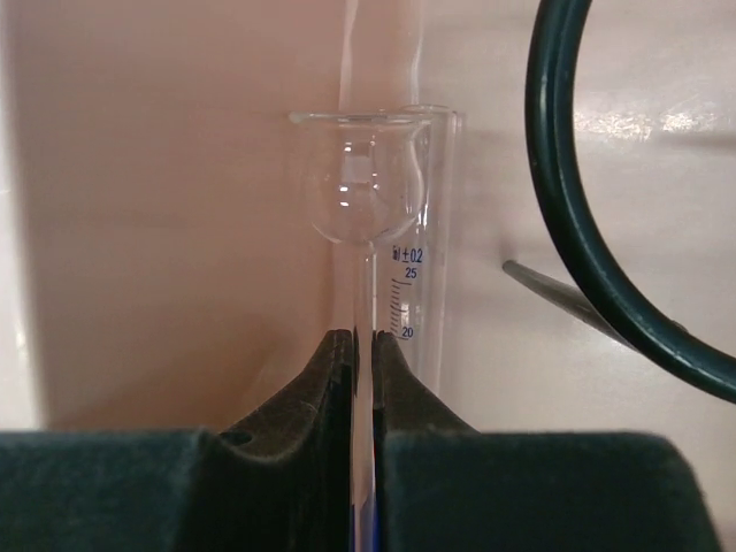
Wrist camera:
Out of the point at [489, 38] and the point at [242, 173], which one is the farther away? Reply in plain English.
The point at [489, 38] is more distant.
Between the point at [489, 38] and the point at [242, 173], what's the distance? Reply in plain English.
They're about 4.0 inches apart.
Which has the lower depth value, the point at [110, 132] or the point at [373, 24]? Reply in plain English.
The point at [110, 132], I think.
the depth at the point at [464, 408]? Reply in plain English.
8.1 inches, roughly.
